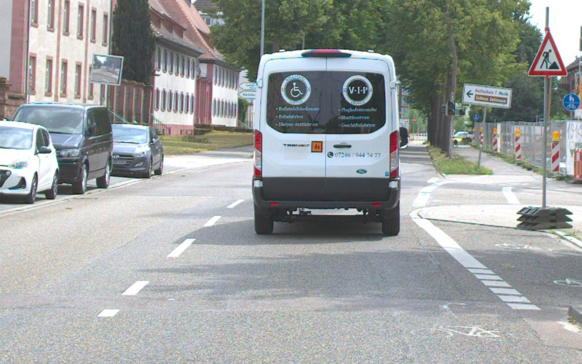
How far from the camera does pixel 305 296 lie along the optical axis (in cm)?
1454

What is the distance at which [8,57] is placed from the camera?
259 ft

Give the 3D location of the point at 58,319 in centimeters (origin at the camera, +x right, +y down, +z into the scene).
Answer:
(-179, 106, 1267)

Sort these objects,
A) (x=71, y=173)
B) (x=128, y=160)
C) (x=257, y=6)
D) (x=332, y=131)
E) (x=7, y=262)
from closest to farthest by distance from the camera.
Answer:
(x=7, y=262) → (x=332, y=131) → (x=71, y=173) → (x=128, y=160) → (x=257, y=6)

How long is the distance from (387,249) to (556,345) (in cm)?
815

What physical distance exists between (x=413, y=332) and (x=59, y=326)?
264cm

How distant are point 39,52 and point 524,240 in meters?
58.4

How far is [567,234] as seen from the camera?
25287mm

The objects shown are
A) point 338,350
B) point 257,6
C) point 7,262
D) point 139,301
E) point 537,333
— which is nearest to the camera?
point 338,350

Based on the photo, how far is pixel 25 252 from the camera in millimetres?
18927

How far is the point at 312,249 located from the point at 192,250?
1.45 metres

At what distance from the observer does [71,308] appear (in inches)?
529

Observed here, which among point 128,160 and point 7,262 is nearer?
point 7,262

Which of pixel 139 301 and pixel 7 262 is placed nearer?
pixel 139 301

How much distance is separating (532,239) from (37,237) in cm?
697

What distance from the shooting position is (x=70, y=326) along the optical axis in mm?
12284

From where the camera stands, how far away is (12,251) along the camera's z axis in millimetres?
19151

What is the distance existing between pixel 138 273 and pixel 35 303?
295 cm

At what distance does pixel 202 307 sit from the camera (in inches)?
542

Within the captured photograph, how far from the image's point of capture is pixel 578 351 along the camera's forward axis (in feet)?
37.2

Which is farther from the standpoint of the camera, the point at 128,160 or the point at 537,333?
the point at 128,160

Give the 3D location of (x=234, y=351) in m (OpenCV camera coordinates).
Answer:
(-0.38, 1.13, 10.94)

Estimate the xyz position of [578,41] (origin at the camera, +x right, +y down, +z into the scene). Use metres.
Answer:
(4.64, -2.24, 26.09)
